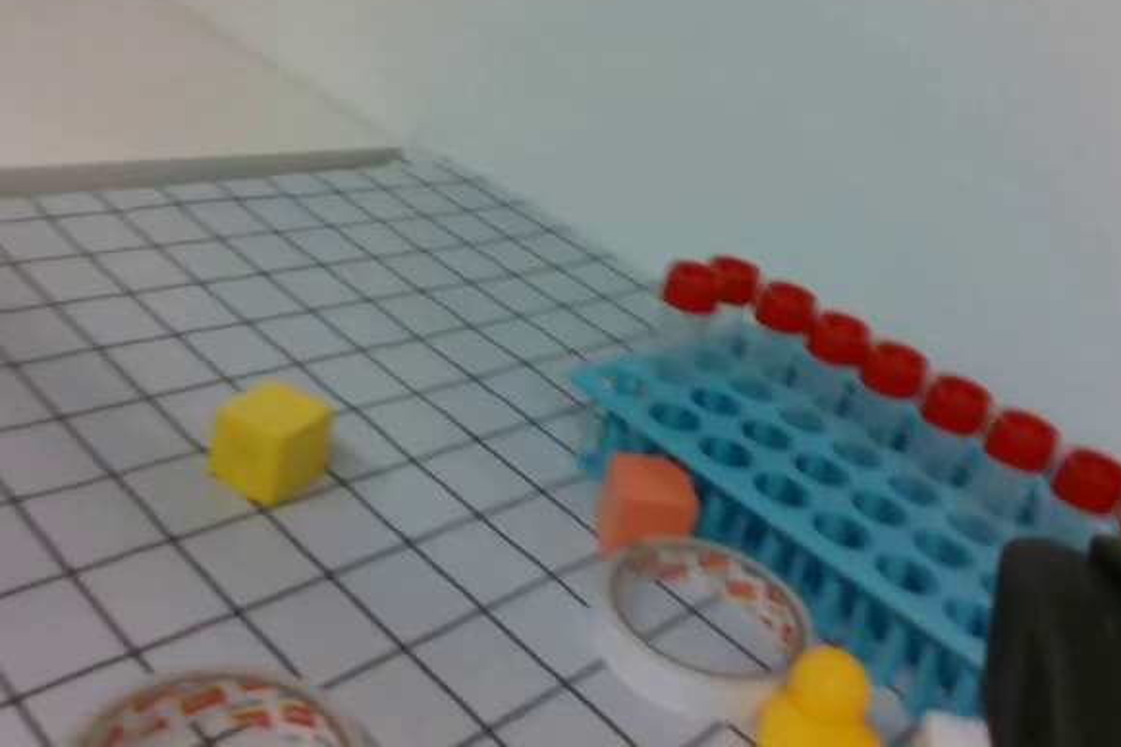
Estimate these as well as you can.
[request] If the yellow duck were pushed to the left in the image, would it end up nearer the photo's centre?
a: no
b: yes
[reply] b
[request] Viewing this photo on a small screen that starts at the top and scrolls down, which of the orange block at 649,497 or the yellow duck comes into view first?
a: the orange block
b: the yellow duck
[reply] a
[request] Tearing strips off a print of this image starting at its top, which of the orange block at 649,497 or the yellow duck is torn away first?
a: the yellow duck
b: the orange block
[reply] b
